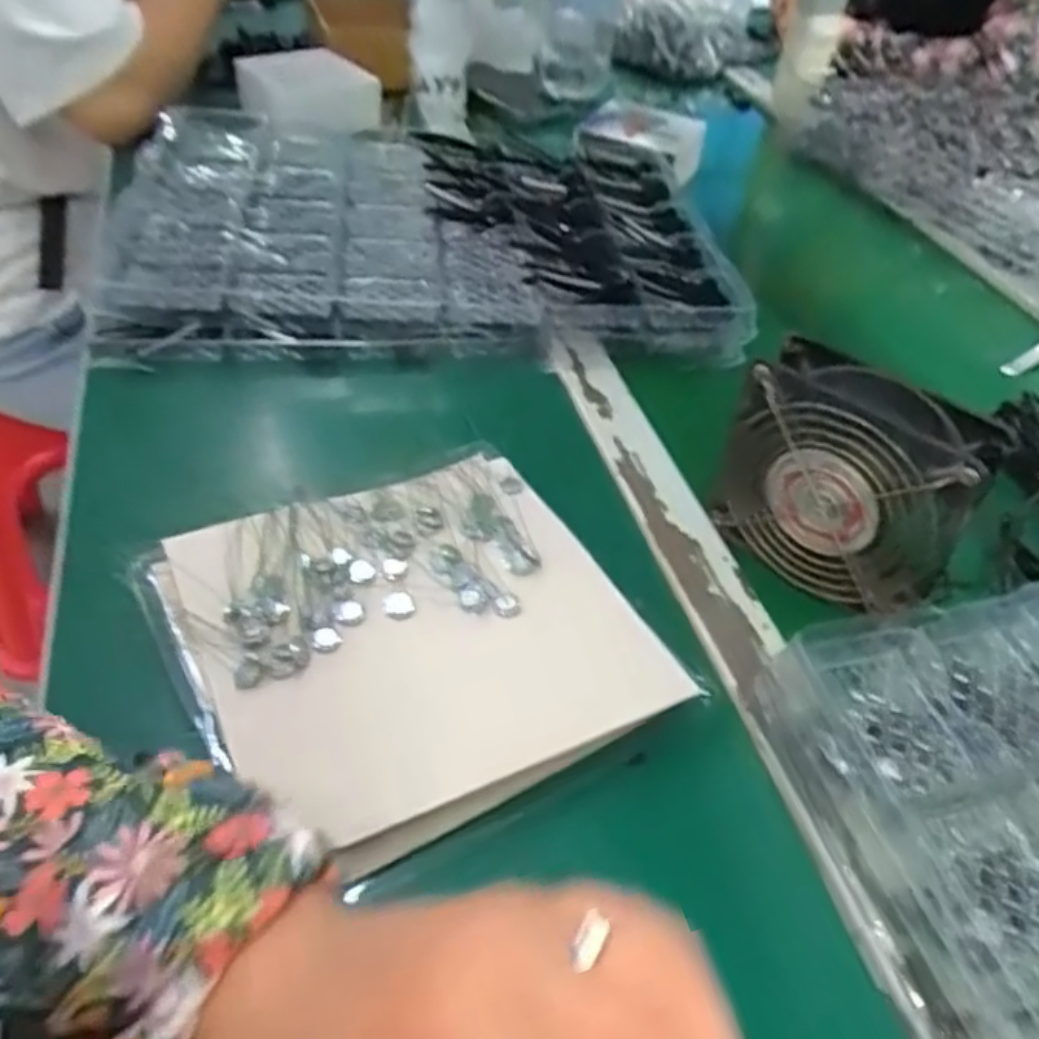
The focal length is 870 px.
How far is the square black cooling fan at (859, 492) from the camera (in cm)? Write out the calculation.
Endpoints: (730, 433), (961, 532)
Physical size ~ 13.0 cm
Size in pixels = sqrt((961 - 730)**2 + (532 - 433)**2) = 251 px
Distance = focal length * physical size / size in pixels = 870 * 13.0 / 251 = 45.1 cm
